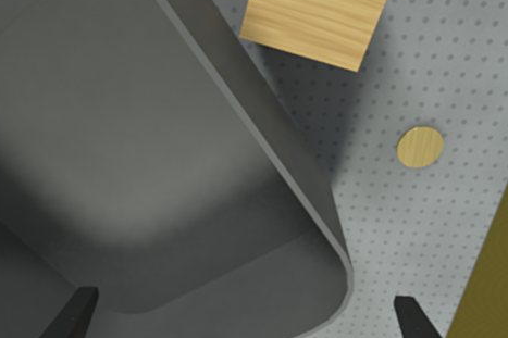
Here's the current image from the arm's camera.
1. to reach the bin near (108, 175) do the jaws go right? True or false?
False.
2. to reach the spot at (457, 300) do the jaws go right? True or false?
True.
3. to reach the coin near (419, 147) do the jaws go right? True or false?
True.
4. to reach the spot at (213, 227) do the jaws go right? True or false?
False.
